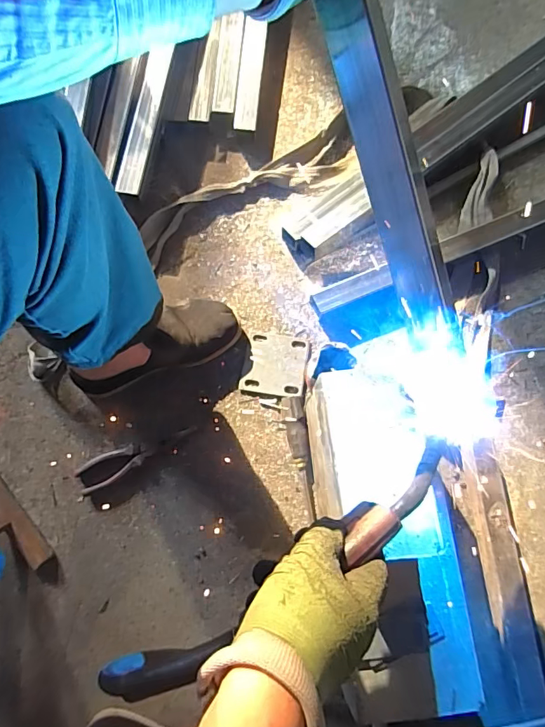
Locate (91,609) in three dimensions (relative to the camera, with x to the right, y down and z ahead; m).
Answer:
(-0.273, 0.370, 0.685)

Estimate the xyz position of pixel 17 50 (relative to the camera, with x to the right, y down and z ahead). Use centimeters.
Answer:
(-13.5, -16.6, 24.2)

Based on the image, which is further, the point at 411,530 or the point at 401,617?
the point at 401,617

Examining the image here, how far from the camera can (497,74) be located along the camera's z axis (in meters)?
0.899

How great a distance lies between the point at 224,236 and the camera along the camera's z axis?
2.756 ft

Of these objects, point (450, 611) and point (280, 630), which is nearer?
point (280, 630)

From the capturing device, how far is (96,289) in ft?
1.474

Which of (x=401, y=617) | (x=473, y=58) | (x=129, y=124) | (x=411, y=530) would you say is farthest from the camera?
(x=473, y=58)

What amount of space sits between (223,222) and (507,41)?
0.744 m

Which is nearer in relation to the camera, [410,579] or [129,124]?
[410,579]

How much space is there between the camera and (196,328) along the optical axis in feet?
2.417

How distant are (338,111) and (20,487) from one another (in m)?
0.904

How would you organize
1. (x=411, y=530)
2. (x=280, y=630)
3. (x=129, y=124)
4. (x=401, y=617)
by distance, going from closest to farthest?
(x=280, y=630), (x=411, y=530), (x=401, y=617), (x=129, y=124)

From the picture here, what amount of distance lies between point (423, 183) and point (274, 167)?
276mm

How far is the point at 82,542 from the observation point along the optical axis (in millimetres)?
708

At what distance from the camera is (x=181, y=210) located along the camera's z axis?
836 millimetres

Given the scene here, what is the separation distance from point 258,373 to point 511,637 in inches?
21.10

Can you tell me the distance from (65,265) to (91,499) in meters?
0.458

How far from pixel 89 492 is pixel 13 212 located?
1.695ft

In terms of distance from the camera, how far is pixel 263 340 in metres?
0.787

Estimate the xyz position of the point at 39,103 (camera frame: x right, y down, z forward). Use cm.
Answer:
(-14.9, -16.5, 29.0)

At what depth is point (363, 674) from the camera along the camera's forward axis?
0.536 meters

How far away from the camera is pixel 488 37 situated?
3.204 ft
